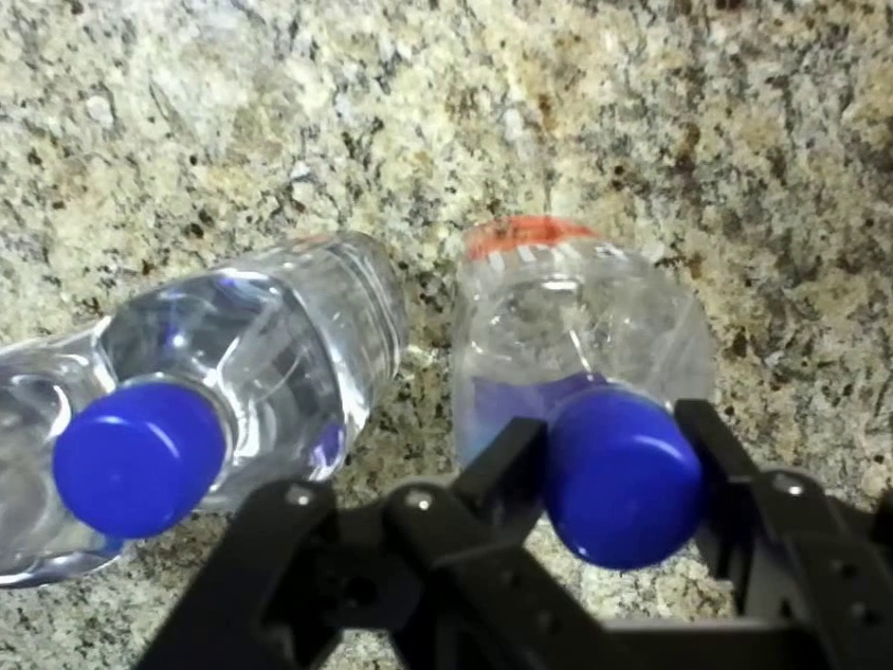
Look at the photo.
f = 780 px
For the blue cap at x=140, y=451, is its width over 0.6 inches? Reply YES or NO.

YES

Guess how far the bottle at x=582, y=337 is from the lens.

about 18.9 centimeters

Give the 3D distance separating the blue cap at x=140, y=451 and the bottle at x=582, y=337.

about 10.2 centimeters

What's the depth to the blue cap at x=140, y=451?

about 15.4 centimeters

